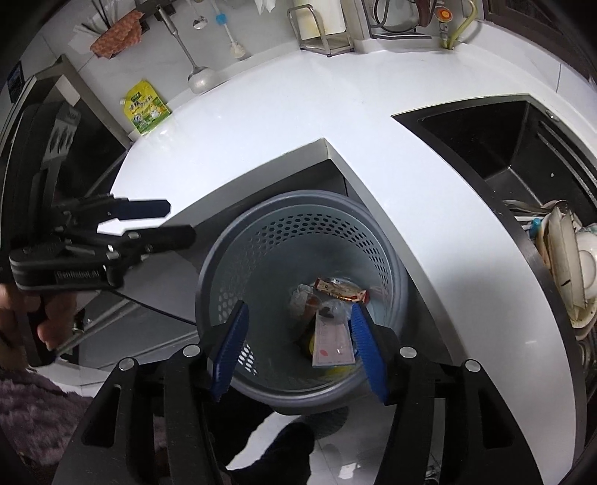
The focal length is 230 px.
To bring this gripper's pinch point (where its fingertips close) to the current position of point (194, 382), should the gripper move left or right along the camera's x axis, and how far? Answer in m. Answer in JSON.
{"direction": "left", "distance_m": 0.036}

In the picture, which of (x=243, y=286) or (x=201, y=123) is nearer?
(x=243, y=286)

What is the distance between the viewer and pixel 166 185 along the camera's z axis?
0.316m

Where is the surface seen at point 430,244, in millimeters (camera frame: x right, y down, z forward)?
(102, -7, 158)

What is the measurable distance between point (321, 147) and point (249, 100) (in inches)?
9.98

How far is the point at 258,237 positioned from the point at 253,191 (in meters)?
0.085

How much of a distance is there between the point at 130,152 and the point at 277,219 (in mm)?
620

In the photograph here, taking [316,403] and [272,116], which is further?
[272,116]

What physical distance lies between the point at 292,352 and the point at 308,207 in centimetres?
29.0

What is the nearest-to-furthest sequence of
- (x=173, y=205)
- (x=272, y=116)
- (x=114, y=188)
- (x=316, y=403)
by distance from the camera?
(x=316, y=403) < (x=173, y=205) < (x=272, y=116) < (x=114, y=188)

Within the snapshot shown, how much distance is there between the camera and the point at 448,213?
164 mm

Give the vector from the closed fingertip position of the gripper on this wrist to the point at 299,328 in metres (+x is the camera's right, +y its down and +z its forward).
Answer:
(-0.002, 0.118, 0.330)

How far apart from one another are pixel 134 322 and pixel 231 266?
0.408 metres

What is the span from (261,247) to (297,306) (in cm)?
16.7

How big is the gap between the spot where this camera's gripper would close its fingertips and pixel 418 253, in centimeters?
10.1

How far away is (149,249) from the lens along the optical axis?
12.4 cm

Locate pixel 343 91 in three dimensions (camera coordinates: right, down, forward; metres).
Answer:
(0.072, -0.268, 0.302)

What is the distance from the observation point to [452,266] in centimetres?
14.5

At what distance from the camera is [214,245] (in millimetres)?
312

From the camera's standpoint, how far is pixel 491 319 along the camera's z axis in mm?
118

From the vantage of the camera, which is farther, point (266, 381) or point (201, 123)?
point (201, 123)

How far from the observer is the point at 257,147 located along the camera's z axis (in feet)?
0.916

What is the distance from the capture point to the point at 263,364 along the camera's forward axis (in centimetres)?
30.3

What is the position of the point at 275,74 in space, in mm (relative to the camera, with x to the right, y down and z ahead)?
(-60, -445, 437)

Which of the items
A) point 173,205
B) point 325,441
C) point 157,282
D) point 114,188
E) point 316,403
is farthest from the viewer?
point 325,441

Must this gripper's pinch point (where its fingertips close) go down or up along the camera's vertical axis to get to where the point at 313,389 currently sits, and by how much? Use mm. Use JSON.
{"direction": "down", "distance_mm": 103}

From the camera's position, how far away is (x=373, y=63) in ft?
1.132
